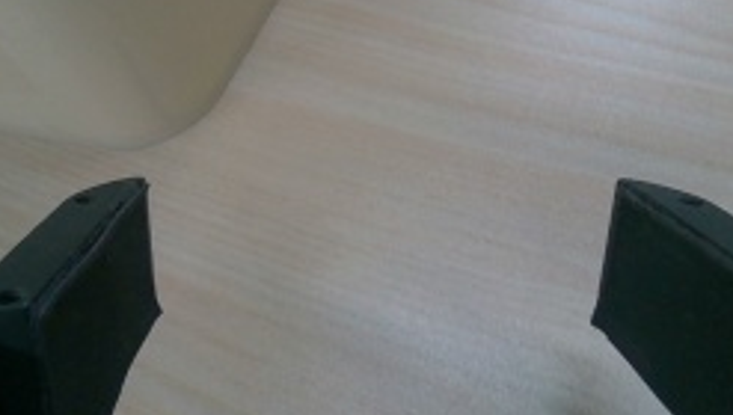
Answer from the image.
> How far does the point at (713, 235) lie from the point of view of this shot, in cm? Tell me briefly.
The range from the camera to the point at (713, 235) is 8.1 centimeters.
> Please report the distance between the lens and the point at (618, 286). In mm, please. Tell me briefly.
In this image, the depth of the point at (618, 286) is roughly 97 millimeters.
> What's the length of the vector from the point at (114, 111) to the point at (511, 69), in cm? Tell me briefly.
The distance separating the point at (114, 111) and the point at (511, 69) is roughly 10.2 centimeters.
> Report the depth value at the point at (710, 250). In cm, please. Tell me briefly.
The point at (710, 250) appears at a camera distance of 7.9 centimeters.
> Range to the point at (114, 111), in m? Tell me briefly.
Looking through the camera, the point at (114, 111) is about 0.159 meters away.
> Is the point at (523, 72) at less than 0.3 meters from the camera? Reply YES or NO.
YES.
